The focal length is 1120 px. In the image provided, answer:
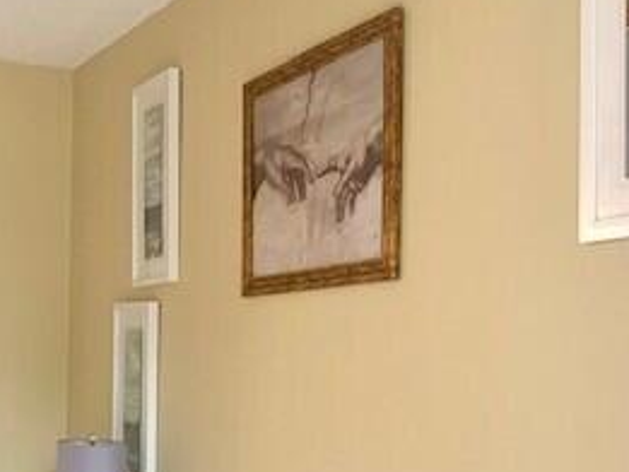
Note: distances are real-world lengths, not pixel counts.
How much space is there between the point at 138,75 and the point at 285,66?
110 centimetres

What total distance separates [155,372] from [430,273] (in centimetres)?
141

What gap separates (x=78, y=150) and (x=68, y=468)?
1567 millimetres

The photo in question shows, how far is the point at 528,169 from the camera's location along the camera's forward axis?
6.52ft

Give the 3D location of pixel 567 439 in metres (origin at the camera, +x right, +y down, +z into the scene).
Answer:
(0.41, 0.33, 1.85)

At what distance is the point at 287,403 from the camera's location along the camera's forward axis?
2.69 metres

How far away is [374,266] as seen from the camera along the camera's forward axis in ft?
7.76

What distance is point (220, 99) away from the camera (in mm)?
3124

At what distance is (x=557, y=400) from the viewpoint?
1.87 metres

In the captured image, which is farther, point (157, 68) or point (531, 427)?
point (157, 68)

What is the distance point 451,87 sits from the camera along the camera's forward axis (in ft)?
7.24

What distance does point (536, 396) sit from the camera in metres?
1.92

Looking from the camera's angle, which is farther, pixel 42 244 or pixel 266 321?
pixel 42 244

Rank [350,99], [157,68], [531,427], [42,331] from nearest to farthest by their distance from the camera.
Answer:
[531,427]
[350,99]
[157,68]
[42,331]

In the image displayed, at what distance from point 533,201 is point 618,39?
0.99 ft

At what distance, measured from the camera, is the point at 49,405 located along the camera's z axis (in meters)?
4.19

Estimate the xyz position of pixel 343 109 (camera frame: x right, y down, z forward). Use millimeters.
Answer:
(59, -272, 2506)

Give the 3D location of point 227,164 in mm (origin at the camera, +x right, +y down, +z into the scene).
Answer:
(-237, -189, 3048)

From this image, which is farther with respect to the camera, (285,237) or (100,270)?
(100,270)

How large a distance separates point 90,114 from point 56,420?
3.83ft

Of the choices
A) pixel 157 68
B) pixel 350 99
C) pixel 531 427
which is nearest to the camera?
pixel 531 427

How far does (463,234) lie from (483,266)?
0.28ft

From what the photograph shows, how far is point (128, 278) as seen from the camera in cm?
371
